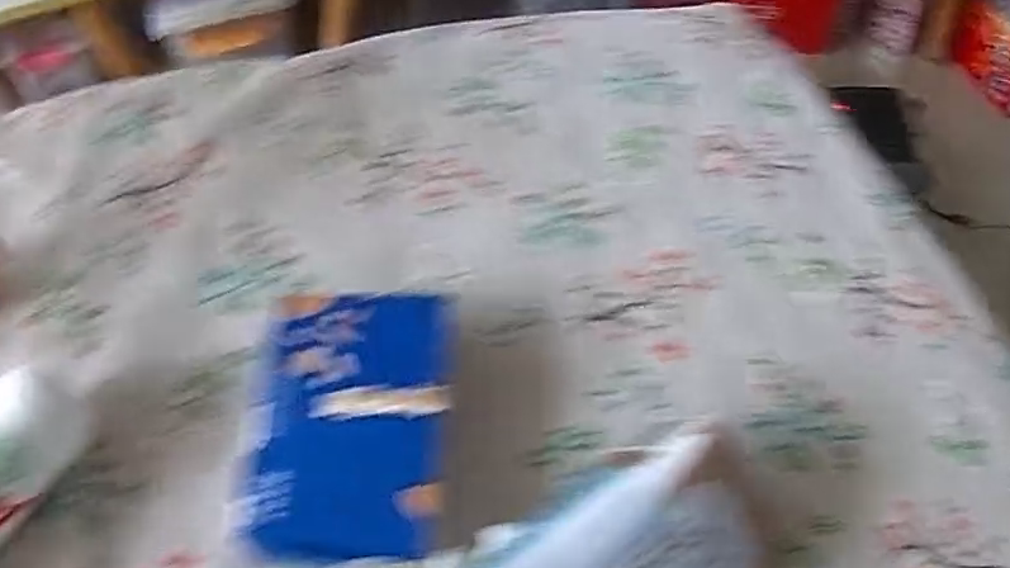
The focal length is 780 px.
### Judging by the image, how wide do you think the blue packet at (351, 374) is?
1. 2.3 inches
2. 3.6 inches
1

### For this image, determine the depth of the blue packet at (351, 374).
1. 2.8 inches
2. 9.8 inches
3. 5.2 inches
2

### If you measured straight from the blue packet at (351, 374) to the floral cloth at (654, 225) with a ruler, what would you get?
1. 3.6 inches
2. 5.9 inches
2

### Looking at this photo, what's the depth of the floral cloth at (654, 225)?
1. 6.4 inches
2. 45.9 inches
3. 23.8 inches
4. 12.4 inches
4

